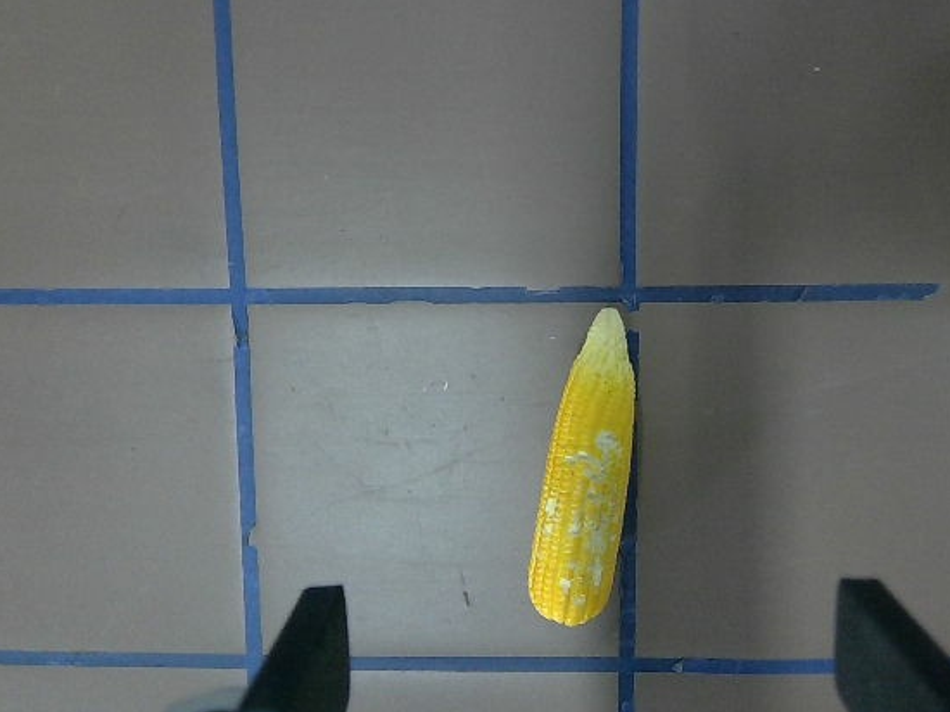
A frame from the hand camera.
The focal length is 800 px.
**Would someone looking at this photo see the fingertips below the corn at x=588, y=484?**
Yes.

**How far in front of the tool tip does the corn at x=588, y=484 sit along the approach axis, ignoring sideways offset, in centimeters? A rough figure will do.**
Approx. 29 centimeters.

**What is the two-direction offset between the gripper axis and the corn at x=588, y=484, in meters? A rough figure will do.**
0.02 meters to the right, 0.07 meters down.

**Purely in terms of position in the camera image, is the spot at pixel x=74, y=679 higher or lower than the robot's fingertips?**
Lower.

